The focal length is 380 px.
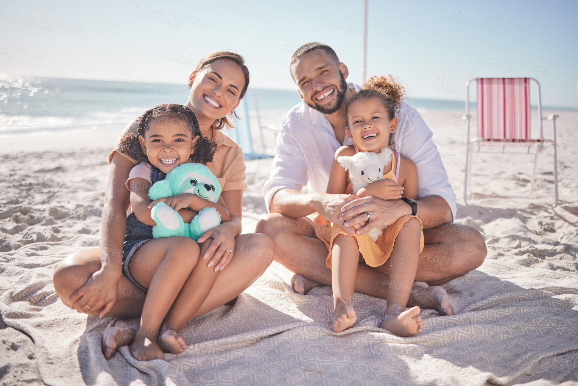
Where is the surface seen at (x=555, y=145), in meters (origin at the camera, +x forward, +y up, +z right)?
(4.77, 0.59, 3.31)

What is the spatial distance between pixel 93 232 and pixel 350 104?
2.67m

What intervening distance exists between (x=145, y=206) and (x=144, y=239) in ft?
0.68

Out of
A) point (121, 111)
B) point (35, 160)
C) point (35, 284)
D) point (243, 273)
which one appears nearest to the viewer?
point (243, 273)

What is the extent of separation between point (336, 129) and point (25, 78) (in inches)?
1471

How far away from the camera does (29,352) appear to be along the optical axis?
1.83 meters

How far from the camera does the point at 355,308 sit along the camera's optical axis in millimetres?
2373

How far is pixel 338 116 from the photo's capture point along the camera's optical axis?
296cm

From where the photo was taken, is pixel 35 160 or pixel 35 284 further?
pixel 35 160

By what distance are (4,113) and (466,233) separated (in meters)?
15.9

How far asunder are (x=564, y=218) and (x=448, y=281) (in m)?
2.39

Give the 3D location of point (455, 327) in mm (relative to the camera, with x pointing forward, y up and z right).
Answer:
(1982, -696, 862)

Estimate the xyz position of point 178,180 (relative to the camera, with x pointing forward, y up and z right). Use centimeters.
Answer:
(201, 7, -58)

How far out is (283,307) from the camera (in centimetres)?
237

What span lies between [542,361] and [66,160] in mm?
7372

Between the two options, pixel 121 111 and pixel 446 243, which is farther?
pixel 121 111

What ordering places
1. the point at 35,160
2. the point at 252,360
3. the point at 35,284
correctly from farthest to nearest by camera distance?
the point at 35,160 > the point at 35,284 > the point at 252,360

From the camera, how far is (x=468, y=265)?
2434mm

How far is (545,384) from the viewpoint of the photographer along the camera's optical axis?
61.2 inches

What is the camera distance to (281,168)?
9.89 feet

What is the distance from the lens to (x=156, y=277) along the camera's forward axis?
5.86 ft

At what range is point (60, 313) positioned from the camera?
2.24 meters

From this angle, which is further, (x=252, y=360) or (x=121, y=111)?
(x=121, y=111)
